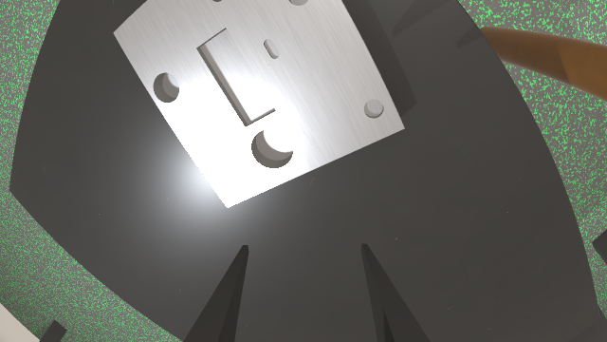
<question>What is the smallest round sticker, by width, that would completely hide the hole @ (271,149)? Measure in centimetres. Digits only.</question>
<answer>3.5</answer>
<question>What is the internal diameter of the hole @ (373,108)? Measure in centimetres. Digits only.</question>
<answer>1.5</answer>
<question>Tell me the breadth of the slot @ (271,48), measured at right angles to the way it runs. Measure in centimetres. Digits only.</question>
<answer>0.7</answer>
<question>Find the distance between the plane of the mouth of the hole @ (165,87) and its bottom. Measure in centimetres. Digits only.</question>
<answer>1.6</answer>
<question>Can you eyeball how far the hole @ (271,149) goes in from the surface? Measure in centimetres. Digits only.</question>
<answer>1.6</answer>
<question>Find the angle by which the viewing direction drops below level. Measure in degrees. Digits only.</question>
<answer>62</answer>
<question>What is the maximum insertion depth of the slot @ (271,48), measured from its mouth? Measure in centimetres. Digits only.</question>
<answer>0.3</answer>
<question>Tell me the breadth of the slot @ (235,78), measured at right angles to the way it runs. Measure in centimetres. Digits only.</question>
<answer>2.9</answer>
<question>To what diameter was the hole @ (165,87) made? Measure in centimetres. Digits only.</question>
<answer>2.6</answer>
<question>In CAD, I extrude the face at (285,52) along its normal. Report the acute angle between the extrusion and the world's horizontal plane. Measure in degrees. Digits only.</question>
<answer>89</answer>
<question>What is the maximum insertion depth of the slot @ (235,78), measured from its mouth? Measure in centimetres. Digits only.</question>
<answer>0.7</answer>
